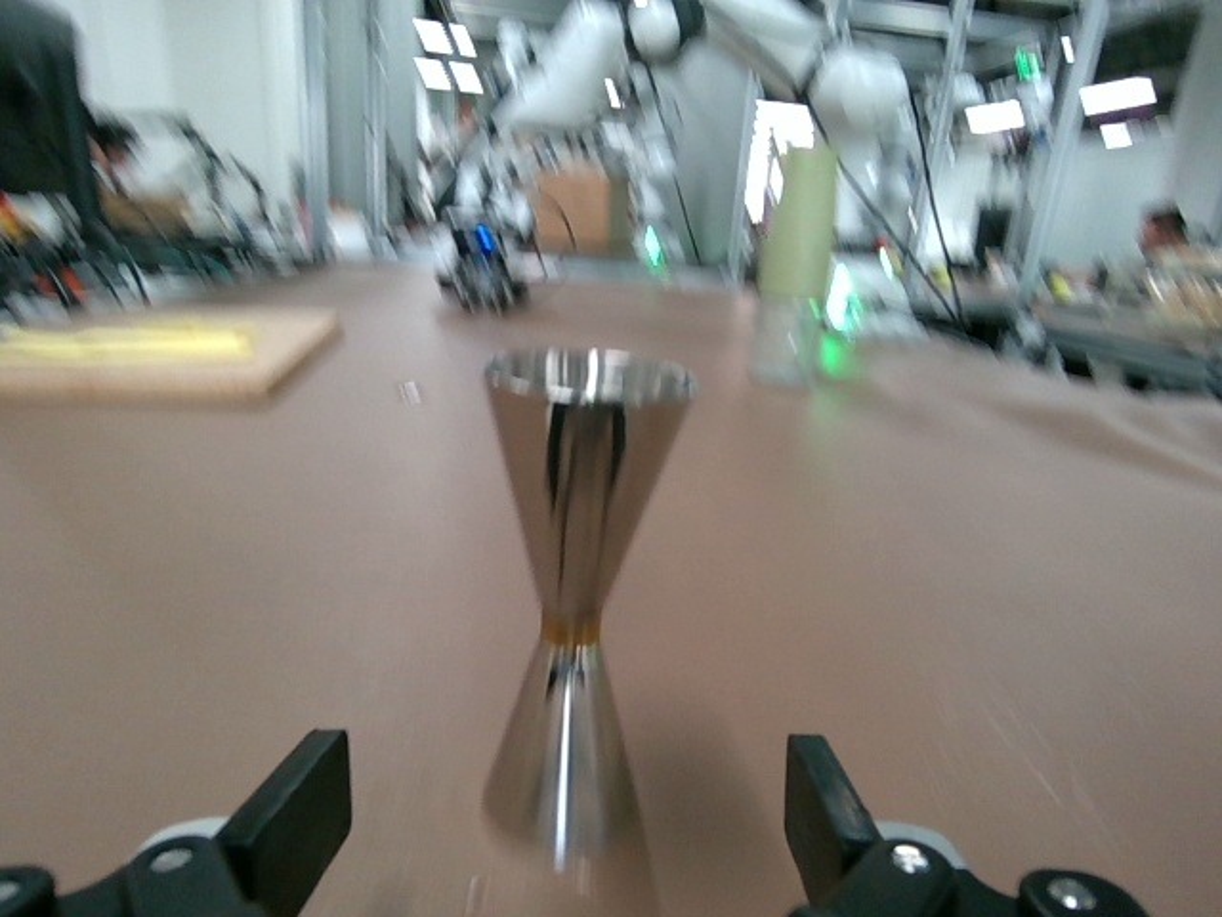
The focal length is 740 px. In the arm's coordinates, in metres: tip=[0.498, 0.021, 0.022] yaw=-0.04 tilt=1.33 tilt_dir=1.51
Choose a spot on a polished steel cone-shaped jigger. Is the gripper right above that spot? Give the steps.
Polished steel cone-shaped jigger: at (587, 419)
Going straight down, the gripper lands at: (566, 860)
Error right in the image ≈ 0.001 m
Error up in the image ≈ 0.007 m
Image right, in the arm's axes = (cos(yaw), sin(yaw)) = (cos(-0.04), sin(-0.04)) = (0.999, -0.040)
Image up, in the arm's axes = (-sin(yaw), cos(yaw)) = (0.040, 0.999)
Move = error right × image right + error up × image up = 0.001 × (0.999, -0.040) + 0.007 × (0.040, 0.999) = (0.001, 0.007) m
Target = tip + move = (0.498, 0.021) + (0.001, 0.007) = (0.499, 0.028) m
Length of the move = √(0.001² + 0.007²) = 0.007 m
Lined up (within 0.02 m)? 0.007 < 0.02, so yes
